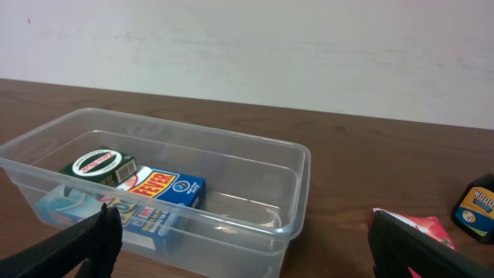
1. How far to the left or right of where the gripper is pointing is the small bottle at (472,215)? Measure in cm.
Around 27.0 centimetres to the right.
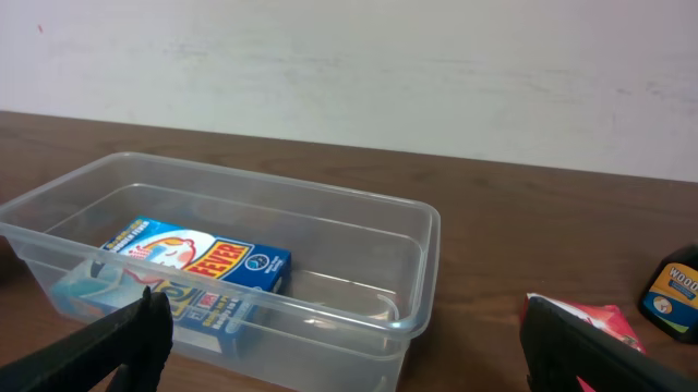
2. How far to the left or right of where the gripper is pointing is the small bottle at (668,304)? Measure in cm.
Around 27.1 centimetres to the right.
